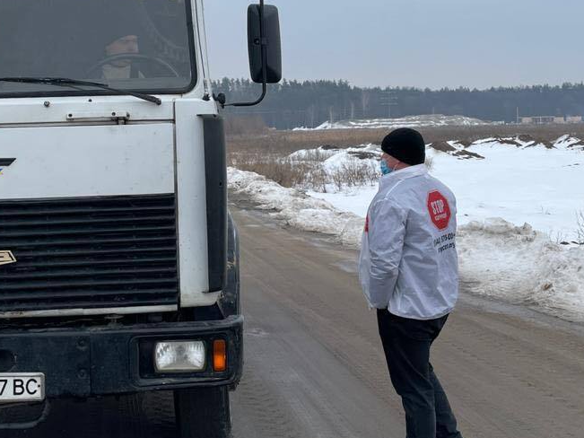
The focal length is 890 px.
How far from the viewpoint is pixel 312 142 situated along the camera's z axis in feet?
223

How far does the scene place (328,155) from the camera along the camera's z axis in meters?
47.3

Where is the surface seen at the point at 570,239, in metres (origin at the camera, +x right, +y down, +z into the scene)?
(4.33, 0.28, 14.58)

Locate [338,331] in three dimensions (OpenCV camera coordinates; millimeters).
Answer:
(403, 998, 8179)

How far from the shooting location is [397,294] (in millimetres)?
4433

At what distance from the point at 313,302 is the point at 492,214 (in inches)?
405

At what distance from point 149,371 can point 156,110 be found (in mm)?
1199

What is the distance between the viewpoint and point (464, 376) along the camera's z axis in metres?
6.70

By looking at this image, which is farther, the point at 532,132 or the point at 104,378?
the point at 532,132

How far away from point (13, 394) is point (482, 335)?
5.13 metres

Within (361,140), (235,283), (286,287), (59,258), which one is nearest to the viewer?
(59,258)

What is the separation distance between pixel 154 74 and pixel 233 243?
4.11 ft

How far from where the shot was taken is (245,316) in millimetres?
8962

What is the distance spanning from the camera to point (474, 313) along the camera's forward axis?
30.4 ft

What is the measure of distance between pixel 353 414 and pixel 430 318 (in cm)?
152

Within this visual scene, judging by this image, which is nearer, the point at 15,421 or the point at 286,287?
the point at 15,421

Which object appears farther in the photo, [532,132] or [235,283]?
[532,132]

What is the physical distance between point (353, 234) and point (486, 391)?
981cm

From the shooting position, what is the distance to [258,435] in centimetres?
530

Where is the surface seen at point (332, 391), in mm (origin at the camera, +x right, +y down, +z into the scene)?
(261, 1160, 6219)

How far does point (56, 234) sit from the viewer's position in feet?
13.0

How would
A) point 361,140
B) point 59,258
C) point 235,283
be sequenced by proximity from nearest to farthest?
point 59,258
point 235,283
point 361,140

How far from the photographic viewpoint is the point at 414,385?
179 inches
